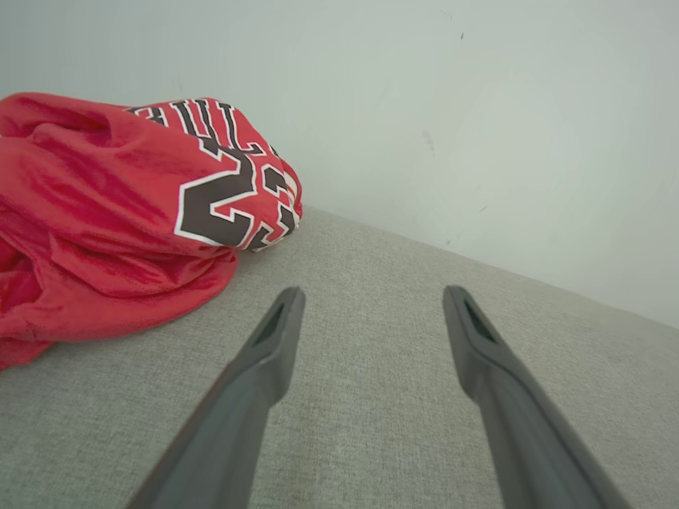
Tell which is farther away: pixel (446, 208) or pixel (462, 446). Pixel (446, 208)
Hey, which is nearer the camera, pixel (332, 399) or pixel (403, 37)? Pixel (332, 399)
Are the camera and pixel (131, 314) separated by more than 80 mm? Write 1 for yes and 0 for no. 1
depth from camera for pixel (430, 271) 344 mm
